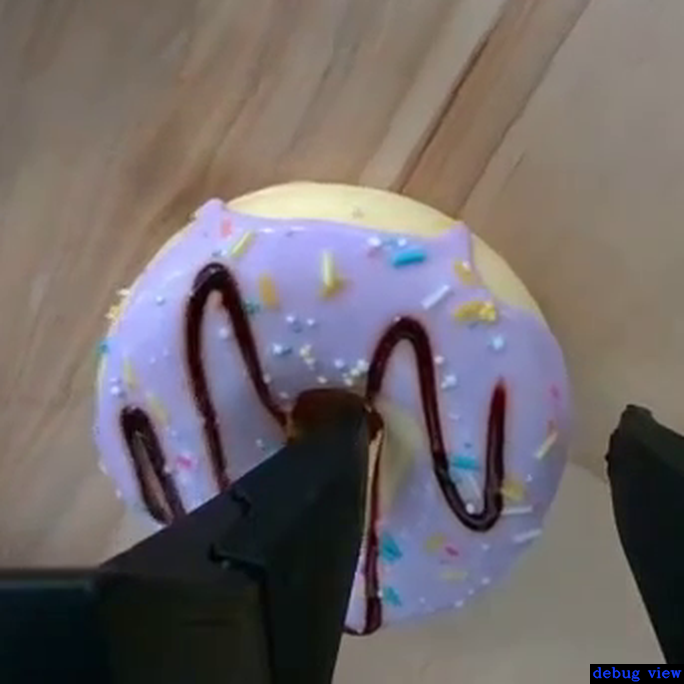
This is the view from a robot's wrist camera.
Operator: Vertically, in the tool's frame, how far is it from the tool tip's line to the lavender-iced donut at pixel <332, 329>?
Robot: 2.3 cm up
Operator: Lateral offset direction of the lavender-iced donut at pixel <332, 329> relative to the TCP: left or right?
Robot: left
